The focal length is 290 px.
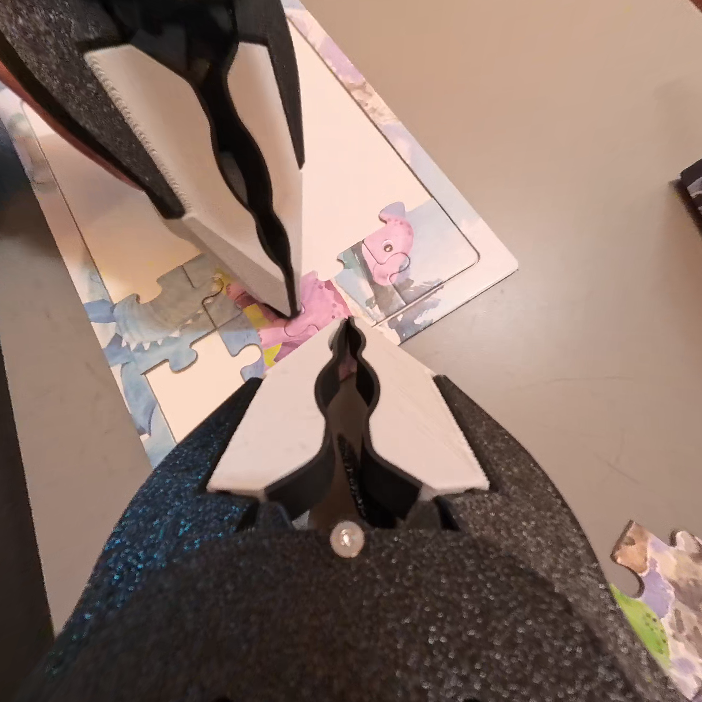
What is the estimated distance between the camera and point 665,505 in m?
0.13

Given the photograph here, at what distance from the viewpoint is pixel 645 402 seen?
0.14m

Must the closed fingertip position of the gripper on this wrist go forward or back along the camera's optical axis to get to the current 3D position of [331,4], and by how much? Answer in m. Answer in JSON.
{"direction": "forward", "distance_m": 0.047}

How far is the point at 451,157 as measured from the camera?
0.17 meters

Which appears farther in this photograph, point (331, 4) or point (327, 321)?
point (331, 4)

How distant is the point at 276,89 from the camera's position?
0.372ft

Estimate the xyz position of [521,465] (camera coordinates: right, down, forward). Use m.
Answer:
(0.039, 0.027, 0.068)

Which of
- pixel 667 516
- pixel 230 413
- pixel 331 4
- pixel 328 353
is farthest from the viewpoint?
pixel 331 4

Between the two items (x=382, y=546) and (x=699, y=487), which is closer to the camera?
(x=382, y=546)

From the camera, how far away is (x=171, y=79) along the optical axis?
8.9 centimetres

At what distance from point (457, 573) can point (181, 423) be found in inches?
5.94

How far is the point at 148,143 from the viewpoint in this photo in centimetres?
8.8

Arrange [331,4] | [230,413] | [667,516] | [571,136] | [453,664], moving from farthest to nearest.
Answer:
[331,4] > [571,136] > [667,516] > [230,413] > [453,664]

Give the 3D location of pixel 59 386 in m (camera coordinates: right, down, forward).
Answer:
(-0.163, 0.020, 0.164)

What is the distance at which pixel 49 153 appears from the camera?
0.642 feet

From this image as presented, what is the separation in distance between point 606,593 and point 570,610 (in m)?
0.01

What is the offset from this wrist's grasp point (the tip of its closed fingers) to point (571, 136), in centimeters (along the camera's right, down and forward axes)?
(12.5, -10.6, 1.4)

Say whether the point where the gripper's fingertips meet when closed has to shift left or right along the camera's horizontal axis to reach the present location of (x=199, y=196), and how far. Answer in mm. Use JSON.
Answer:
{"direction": "left", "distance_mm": 51}

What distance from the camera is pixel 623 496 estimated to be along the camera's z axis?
131 millimetres

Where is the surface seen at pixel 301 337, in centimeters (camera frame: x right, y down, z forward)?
(-2.7, -0.7, 15.8)

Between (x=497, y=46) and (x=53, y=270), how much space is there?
30.5cm

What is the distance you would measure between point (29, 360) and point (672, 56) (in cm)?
40.9

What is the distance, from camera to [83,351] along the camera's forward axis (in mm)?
167

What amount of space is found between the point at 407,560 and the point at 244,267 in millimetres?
114

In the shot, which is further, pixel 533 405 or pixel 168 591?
pixel 533 405

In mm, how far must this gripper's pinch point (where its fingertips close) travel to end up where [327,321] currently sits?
13

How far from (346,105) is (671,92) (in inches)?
7.25
